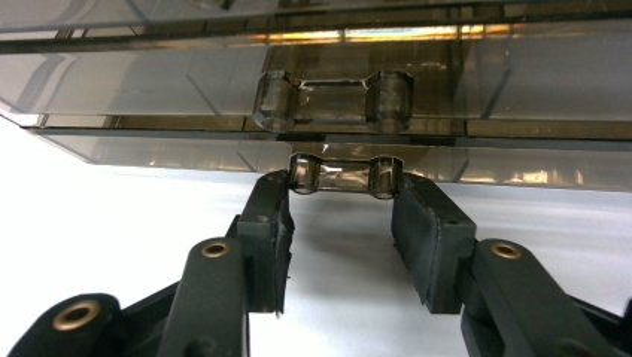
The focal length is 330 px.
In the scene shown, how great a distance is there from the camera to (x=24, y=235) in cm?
13.8

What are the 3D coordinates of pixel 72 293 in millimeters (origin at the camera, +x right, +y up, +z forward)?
(-94, -45, 124)

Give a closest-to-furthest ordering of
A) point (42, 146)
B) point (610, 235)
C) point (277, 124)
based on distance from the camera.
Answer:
1. point (277, 124)
2. point (610, 235)
3. point (42, 146)

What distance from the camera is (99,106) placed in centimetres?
8.4

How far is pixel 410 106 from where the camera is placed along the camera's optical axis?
63mm

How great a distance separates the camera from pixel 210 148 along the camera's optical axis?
0.100 meters

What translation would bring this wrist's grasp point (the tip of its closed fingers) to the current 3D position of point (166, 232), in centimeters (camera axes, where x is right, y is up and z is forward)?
(-6.7, -1.5, 1.4)

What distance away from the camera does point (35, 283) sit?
129mm

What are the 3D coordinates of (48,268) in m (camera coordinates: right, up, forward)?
(-0.108, -0.037, 0.130)

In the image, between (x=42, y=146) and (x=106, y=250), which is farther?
(x=42, y=146)

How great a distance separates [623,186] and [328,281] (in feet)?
0.313

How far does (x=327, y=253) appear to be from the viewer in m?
0.112

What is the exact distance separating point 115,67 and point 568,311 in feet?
0.327

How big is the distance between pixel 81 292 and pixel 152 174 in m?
0.052

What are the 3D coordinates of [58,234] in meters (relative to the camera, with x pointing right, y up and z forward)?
(-0.108, -0.024, 0.135)

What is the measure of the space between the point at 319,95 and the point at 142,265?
0.324 feet

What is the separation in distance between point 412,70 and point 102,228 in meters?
0.133

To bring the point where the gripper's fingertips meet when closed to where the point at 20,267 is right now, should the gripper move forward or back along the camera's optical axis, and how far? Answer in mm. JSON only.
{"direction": "forward", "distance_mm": 20}

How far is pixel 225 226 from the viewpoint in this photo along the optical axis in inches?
4.67

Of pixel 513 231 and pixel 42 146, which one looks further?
pixel 42 146

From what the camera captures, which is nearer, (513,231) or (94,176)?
(513,231)

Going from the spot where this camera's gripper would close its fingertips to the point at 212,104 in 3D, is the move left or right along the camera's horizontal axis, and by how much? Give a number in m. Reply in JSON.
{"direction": "left", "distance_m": 0.035}

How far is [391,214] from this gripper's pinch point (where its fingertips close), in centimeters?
1.9

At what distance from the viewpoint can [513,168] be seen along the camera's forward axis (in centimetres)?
8.6

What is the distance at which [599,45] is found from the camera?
0.161 ft

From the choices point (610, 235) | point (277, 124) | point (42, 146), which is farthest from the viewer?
point (42, 146)

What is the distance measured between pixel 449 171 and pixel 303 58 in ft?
0.171
